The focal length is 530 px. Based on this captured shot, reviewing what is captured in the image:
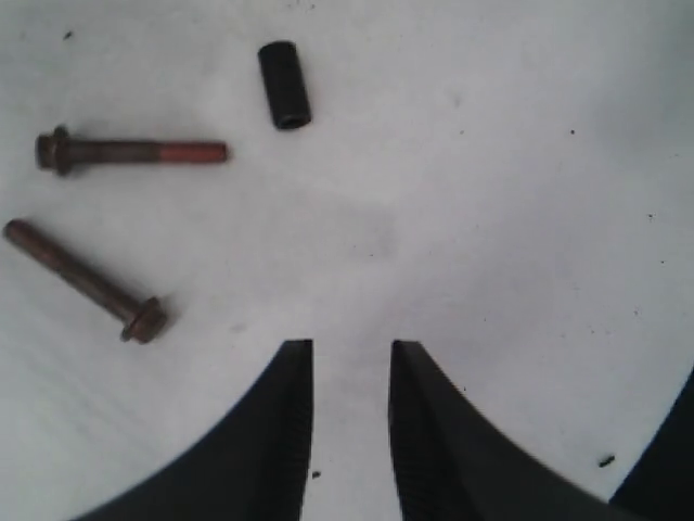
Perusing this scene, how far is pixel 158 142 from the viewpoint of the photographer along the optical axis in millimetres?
238

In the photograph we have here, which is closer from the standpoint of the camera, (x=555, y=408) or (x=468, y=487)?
(x=468, y=487)

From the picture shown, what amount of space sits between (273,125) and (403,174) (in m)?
0.069

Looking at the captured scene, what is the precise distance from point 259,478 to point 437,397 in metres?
0.035

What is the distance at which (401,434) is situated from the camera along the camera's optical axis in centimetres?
10.2

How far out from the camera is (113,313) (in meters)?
0.227

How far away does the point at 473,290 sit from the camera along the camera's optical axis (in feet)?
0.852

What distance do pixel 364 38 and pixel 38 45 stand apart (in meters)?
0.157

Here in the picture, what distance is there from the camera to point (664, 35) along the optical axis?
0.987 ft

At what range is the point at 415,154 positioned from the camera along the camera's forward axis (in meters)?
0.270

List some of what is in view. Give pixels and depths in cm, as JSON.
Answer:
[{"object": "black sleeve", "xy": [285, 85], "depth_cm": 24.9}]

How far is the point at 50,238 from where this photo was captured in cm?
23.9

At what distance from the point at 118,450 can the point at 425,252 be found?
16.1 cm

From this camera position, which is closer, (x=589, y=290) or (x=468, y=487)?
(x=468, y=487)

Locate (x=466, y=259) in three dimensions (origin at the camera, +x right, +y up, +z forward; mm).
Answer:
(58, -11, 262)

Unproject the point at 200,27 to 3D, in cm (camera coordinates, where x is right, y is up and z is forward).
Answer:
(-7.3, 10.4, 26.8)

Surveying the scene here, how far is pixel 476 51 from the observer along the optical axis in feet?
0.936

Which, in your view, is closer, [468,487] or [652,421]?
[468,487]
